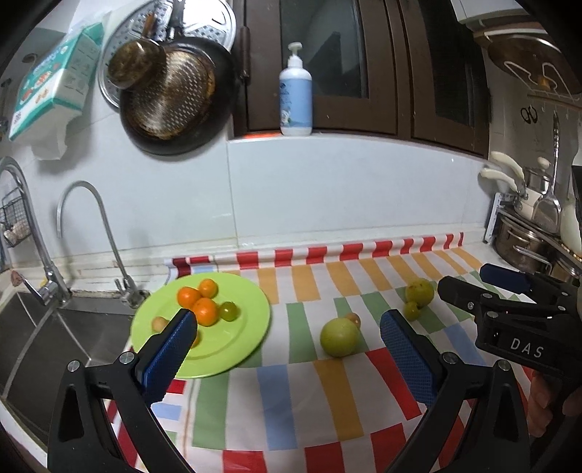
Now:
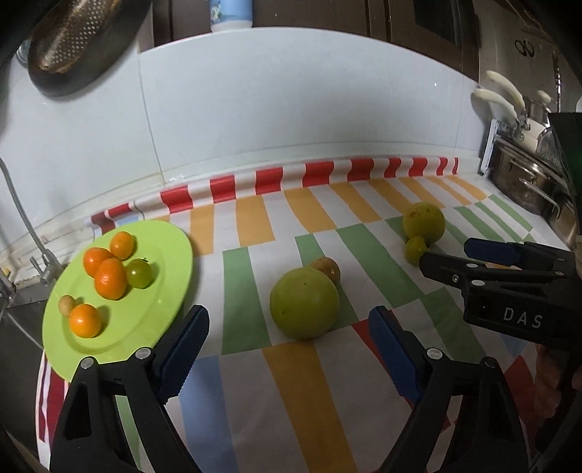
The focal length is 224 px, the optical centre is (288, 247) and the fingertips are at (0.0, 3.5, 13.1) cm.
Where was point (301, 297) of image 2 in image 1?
[338, 333]
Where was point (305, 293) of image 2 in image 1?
[340, 331]
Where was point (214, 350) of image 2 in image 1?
[283, 361]
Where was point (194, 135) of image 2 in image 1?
[266, 215]
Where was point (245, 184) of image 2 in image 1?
[299, 256]
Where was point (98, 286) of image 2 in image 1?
[197, 316]
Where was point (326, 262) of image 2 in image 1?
[353, 315]
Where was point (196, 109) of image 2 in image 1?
[269, 196]
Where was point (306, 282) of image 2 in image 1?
[341, 325]
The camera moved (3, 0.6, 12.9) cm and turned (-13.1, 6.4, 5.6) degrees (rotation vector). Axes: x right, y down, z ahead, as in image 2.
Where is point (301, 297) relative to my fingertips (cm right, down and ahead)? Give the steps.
Same point in image 1: (338, 333)
Lens distortion: too large to triangulate
Depth by eye: about 13.5 cm
Right of the camera = (x - centre x) * depth / focal length = (301 - 288) * 13.5 / 224 = 0.8 cm
Down from the camera = (y - centre y) * depth / focal length = (297 - 247) * 13.5 / 224 = 3.0 cm
From the fingertips = (right, down, depth) - fingertips = (0.8, 3.0, 13.5) - (0.0, 3.5, 13.1) = (0.8, -0.5, 0.4) cm
Is that point where the fingertips would close? maybe
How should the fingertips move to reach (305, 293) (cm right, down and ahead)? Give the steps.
Same point in image 1: (340, 331)
Lens distortion: too large to triangulate
Depth by eye: about 13.5 cm
Right of the camera = (x - centre x) * depth / focal length = (305 - 288) * 13.5 / 224 = 1.0 cm
Down from the camera = (y - centre y) * depth / focal length = (293 - 247) * 13.5 / 224 = 2.8 cm
From the fingertips = (right, down, depth) - fingertips = (1.0, 2.8, 13.5) - (0.0, 3.5, 13.1) = (1.0, -0.7, 0.4) cm
Is that point where the fingertips would close? maybe
